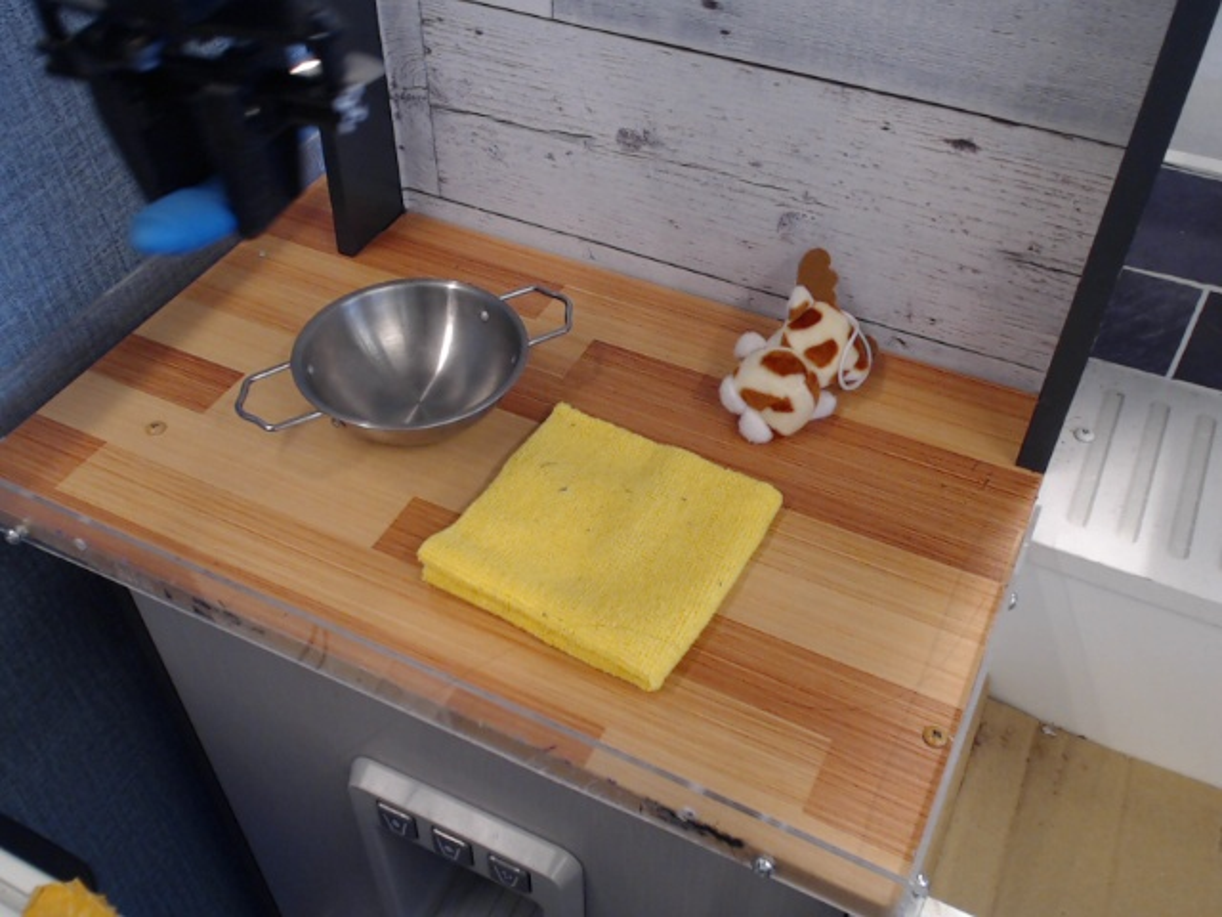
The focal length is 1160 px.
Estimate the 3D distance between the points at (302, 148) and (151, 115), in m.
0.043
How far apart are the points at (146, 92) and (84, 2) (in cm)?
2.8
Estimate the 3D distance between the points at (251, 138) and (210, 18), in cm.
3.2
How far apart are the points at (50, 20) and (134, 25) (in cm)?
4.4
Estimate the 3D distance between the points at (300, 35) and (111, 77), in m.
0.062
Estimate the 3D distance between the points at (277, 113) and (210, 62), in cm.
2.6
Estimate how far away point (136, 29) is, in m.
0.310
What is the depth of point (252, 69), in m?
0.316
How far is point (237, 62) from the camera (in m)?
0.316
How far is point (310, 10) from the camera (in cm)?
31.2
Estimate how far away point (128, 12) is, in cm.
31.0
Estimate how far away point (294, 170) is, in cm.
35.8
